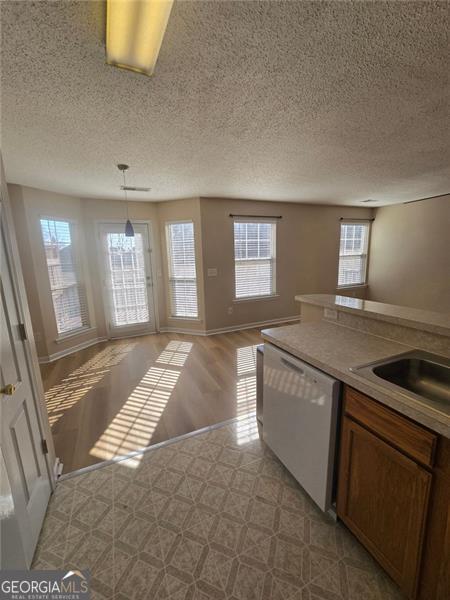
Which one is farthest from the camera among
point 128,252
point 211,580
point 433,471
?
point 128,252

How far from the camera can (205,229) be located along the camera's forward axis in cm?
416

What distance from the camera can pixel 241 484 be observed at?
1624mm

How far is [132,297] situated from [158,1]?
409 centimetres

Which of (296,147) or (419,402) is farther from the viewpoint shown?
(296,147)

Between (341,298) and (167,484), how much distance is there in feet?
6.45

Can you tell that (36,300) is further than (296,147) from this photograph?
Yes

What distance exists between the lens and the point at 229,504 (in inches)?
59.0

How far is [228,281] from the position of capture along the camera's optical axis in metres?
4.52

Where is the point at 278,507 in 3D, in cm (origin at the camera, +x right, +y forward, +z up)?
(32, 148, -126)

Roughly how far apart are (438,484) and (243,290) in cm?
396

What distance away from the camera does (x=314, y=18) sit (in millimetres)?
980

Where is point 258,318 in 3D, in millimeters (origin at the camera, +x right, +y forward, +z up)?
(677, 4926, -374)

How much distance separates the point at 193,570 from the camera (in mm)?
1194

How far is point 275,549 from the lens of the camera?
1272 mm

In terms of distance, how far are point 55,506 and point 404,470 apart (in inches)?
76.8

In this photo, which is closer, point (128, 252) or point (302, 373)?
point (302, 373)

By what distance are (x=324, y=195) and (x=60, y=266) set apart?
4.43 metres

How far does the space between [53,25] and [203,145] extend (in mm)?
1245

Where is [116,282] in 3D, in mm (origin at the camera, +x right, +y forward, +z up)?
(-1944, 4367, 314)

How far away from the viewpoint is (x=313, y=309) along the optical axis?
2232 mm

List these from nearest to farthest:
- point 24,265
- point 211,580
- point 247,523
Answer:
point 211,580
point 247,523
point 24,265

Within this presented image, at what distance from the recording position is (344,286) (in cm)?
586
